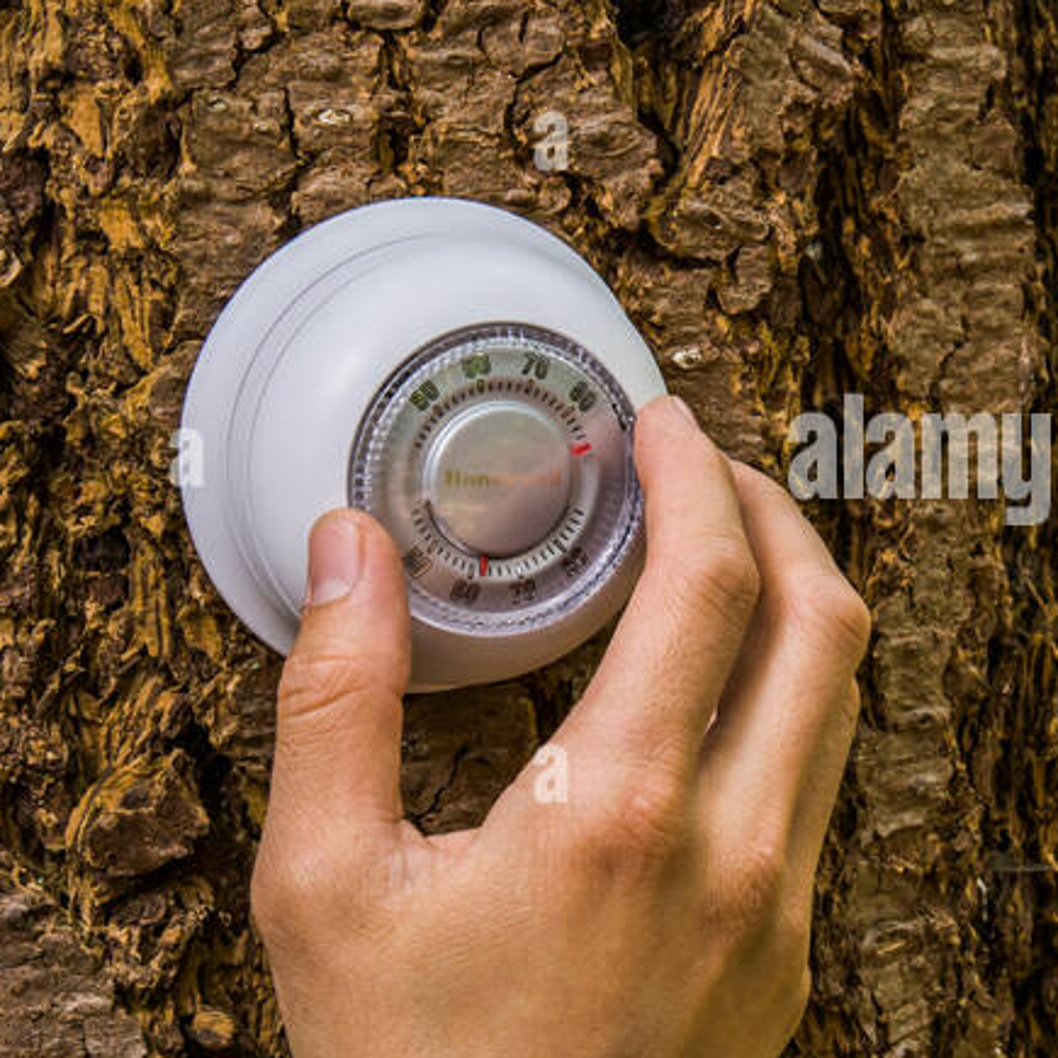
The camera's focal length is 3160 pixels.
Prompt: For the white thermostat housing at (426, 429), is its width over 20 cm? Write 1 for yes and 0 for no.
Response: 0

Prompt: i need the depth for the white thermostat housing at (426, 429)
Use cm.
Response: Maybe 58 cm.

